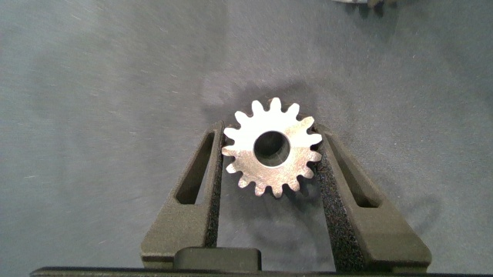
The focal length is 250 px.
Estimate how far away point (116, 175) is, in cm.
13.7
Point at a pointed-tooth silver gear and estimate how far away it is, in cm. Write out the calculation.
Location: (273, 120)
Endpoints: (268, 185), (275, 98)
Size in the image = √((275 - 268)² + (185 - 98)²) = 87 px
Real size ≈ 3.7 cm
Depth = focal length · real size / size in the image = 250 · 3.7 / 87 = 10.6 cm
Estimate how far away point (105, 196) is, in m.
0.138
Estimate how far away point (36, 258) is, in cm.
14.2
